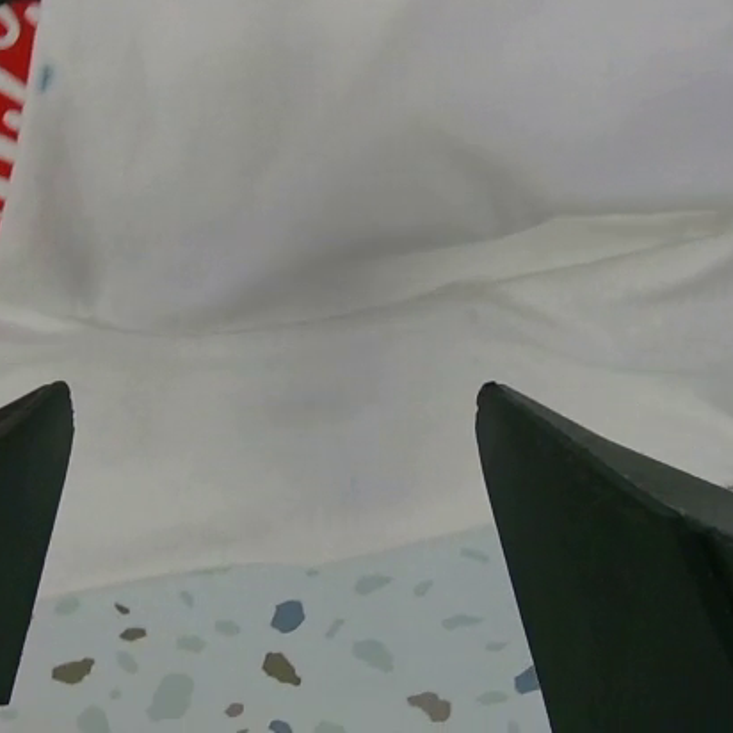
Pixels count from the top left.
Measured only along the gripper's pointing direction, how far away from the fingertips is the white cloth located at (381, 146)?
Around 9 centimetres forward.
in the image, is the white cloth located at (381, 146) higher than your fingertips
Yes.
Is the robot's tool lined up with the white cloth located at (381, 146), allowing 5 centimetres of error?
Yes
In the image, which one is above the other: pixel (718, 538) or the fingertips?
The fingertips appear above pixel (718, 538) in the image.
